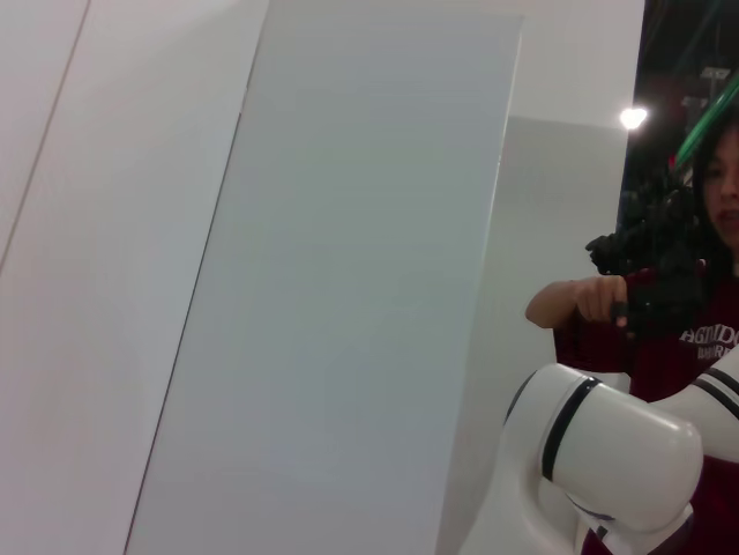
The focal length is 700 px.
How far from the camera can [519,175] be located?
6.958 feet

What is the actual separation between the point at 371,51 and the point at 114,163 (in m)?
0.481

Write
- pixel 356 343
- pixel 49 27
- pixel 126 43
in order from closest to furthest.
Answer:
pixel 49 27, pixel 126 43, pixel 356 343

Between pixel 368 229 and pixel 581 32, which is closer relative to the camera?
pixel 368 229

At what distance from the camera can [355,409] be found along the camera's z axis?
937 mm

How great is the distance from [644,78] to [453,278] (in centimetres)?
532.8

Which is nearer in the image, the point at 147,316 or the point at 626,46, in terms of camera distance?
the point at 147,316

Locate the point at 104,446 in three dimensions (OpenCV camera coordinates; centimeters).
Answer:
(-29.3, 19.0, 80.8)

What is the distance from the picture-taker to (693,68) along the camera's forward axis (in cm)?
530.4

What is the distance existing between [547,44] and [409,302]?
1561 mm

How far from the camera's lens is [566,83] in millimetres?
2188

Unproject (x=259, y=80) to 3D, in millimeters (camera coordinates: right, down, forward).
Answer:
(-154, -299, 1058)

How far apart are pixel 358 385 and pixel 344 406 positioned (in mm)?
33

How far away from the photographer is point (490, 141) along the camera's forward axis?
104.2cm

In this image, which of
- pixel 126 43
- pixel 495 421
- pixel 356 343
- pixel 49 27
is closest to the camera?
pixel 49 27

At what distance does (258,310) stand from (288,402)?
134mm

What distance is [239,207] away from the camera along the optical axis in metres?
1.006

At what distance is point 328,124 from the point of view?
1042 mm

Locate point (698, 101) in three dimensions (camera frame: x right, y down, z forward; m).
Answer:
(2.655, -1.415, 5.617)

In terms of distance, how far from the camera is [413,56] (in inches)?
42.24

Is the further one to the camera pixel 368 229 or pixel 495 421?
pixel 495 421

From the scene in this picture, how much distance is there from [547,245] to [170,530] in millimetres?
1465

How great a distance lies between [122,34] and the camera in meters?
0.736
